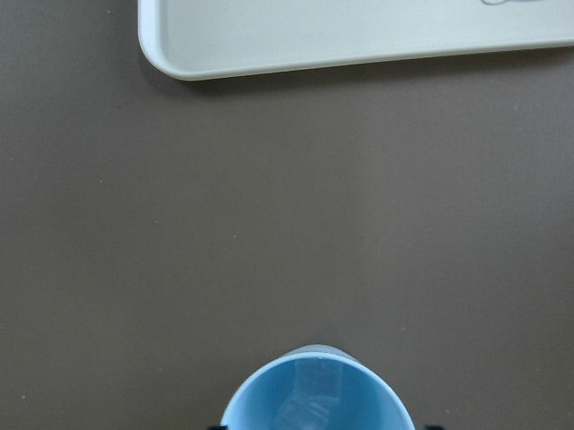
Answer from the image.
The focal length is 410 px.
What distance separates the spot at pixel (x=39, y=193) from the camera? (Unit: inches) Approx. 11 inches.
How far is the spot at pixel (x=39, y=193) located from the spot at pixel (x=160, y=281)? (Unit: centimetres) Approx. 10 centimetres.
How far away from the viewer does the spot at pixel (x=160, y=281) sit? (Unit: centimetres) Approx. 25 centimetres.
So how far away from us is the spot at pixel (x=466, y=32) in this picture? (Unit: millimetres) Approx. 259 millimetres.
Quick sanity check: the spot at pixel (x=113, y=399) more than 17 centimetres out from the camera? Yes.
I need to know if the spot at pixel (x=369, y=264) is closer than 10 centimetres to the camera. No.
